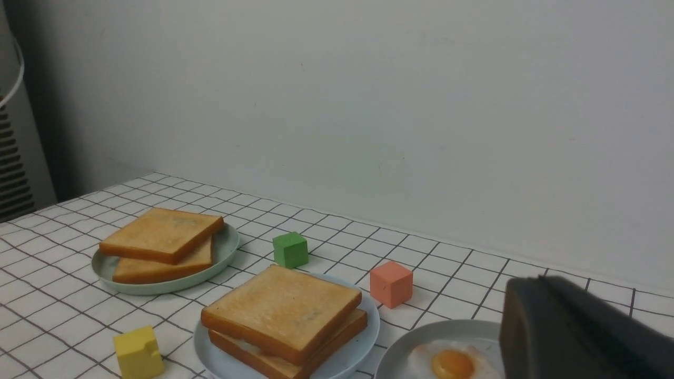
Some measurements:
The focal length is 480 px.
(1) Quick one: the slice located at (281, 312) or the pink block located at (389, 275), which is farther out from the camera?
Solution: The pink block
(2) Quick check: the pink block located at (389, 275) wider than 60 mm?
Solution: No
